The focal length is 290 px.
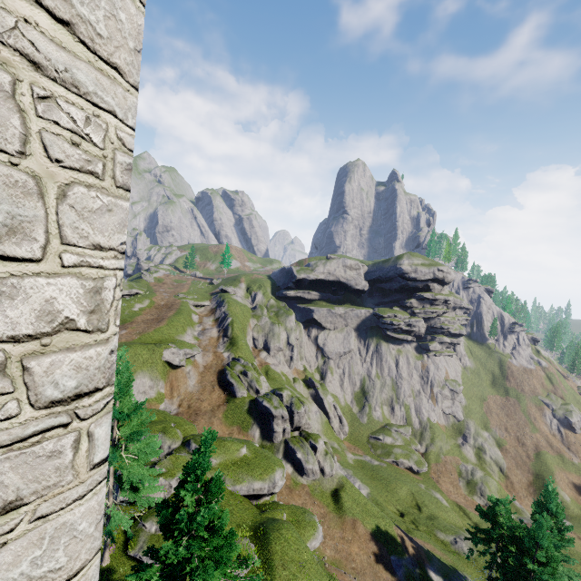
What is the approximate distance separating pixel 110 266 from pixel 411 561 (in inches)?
1667

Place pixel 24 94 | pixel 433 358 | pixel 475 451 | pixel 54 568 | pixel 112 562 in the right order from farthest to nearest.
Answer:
pixel 433 358
pixel 475 451
pixel 112 562
pixel 54 568
pixel 24 94

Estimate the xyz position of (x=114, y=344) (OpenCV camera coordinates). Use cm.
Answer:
(-186, 57, 308)

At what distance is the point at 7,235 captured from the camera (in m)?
2.21

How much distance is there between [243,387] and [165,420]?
46.8 feet

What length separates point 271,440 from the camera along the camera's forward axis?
38406mm

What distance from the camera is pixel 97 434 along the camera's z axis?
2.99m

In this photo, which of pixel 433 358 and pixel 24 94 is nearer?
pixel 24 94

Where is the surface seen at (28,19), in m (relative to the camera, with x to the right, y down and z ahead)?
(-1.96, -2.03, 2.17)

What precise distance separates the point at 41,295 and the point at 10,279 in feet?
0.77

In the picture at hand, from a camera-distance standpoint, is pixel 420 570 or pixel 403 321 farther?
pixel 403 321

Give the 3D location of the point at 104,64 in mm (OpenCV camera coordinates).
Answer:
(-1674, -2034, 2619)

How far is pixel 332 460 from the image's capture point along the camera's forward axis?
121ft

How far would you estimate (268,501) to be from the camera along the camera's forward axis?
88.8 ft

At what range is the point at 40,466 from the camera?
257 centimetres

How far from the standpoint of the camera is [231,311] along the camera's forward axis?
6366cm

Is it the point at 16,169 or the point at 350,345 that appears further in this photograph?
the point at 350,345

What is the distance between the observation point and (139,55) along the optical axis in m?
2.96

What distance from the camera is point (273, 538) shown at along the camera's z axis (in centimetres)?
1958

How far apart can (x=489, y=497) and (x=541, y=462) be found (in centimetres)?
5196

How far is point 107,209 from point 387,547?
1617 inches

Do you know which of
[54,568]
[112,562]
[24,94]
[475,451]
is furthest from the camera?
[475,451]

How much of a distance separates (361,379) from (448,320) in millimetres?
28747
